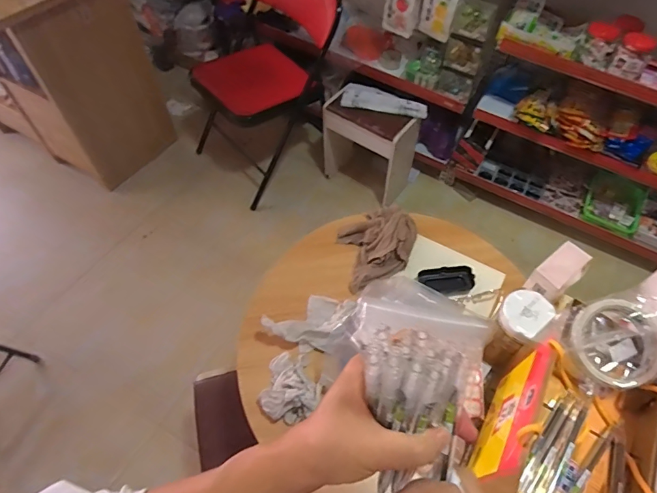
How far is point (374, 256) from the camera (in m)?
0.836
